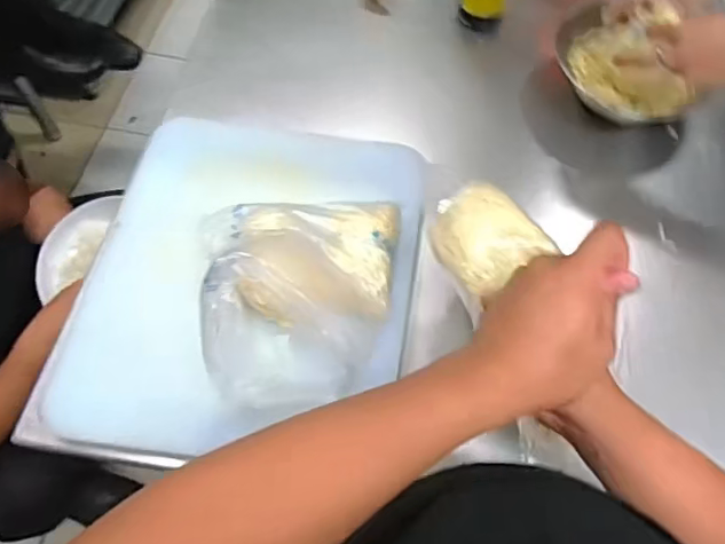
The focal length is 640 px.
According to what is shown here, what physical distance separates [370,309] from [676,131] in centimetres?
52.1

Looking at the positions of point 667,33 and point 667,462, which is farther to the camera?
point 667,33

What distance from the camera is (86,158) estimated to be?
1.957 meters

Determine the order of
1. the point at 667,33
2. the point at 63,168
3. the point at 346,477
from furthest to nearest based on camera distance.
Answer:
the point at 63,168 > the point at 667,33 > the point at 346,477

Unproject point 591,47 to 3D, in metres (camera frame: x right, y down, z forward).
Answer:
(0.317, -0.310, 0.831)

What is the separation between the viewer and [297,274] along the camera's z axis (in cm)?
56.1

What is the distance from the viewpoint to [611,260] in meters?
0.412

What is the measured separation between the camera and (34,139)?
1.798 meters

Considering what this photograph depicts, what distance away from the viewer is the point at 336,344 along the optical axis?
0.576 meters

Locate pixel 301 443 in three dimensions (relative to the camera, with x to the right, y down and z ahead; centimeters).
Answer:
(-3.5, 10.3, 40.3)

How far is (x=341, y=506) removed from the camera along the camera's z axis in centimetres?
40.5

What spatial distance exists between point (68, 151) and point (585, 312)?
5.986ft

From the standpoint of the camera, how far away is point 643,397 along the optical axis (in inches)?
27.49

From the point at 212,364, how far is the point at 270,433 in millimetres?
212

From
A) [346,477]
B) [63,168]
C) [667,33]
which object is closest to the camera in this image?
[346,477]

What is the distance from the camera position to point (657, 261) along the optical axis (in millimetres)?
723

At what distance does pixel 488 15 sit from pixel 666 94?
0.901 feet

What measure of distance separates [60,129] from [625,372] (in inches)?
66.50

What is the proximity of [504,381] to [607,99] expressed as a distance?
1.734 feet

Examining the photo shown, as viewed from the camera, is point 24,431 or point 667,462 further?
point 24,431

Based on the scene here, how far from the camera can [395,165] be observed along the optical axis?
76.4 cm

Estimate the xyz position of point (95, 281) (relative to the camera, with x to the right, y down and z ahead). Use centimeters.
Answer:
(-28.0, 0.7, 71.5)

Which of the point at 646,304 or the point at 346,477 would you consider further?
the point at 646,304
